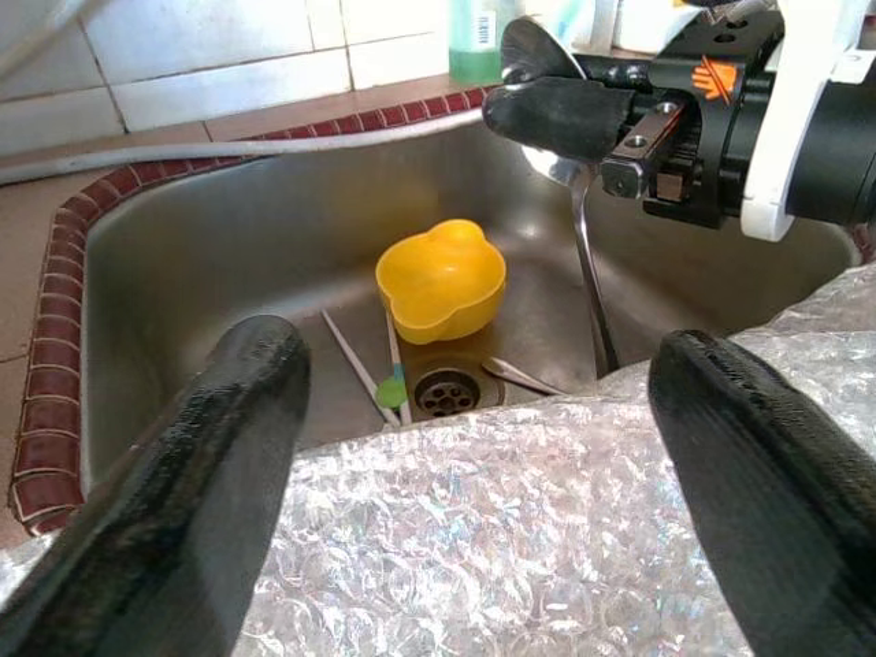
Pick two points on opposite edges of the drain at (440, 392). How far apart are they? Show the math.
True size ≈ 5.1 cm
Edges: (415, 399), (478, 383)
Size in the image = √((478 - 415)² + (399 - 383)²) = 65 px
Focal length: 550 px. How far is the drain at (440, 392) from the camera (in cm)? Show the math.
Depth = focal length × true size / size in the image = 550 × 5.1 / 65 = 43.2 cm
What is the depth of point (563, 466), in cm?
13.3
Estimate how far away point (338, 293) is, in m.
0.494
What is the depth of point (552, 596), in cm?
11.7
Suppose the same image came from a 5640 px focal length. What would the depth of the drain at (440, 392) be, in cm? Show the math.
Depth = focal length × true size / size in the image = 5640 × 5.1 / 65 = 442.5 cm
